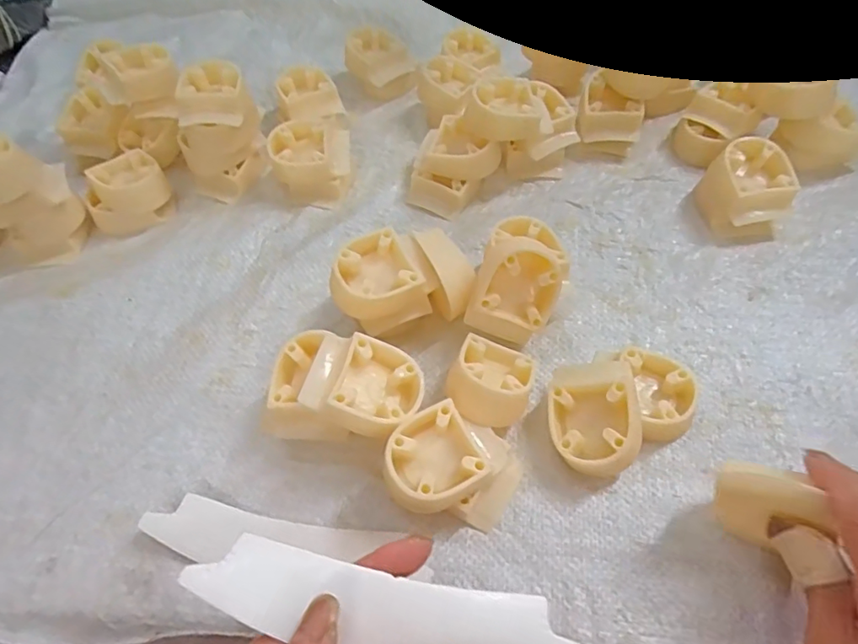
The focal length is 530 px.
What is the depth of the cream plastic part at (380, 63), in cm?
48.5
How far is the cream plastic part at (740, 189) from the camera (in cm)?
37.8
